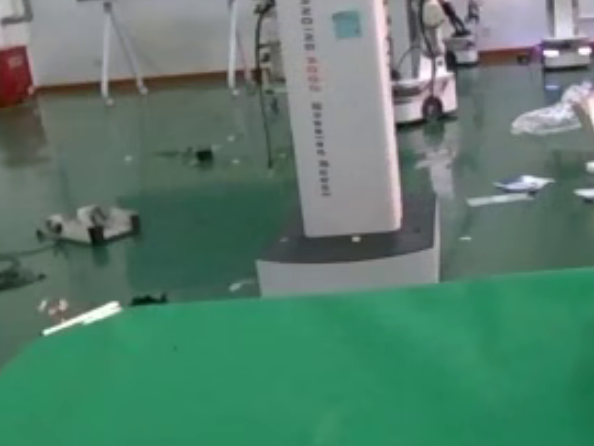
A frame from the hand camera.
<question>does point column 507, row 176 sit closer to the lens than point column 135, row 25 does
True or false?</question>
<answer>True.</answer>
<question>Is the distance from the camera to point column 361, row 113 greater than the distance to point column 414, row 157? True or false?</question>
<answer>False.</answer>
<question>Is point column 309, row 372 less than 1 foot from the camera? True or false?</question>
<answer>False.</answer>
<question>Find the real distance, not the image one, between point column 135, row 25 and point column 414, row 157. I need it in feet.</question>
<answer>About 10.1 feet, straight-line.</answer>
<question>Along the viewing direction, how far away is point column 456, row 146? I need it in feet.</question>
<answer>I'd estimate 14.3 feet.</answer>
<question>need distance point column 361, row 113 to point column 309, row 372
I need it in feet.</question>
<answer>approx 5.8 feet</answer>
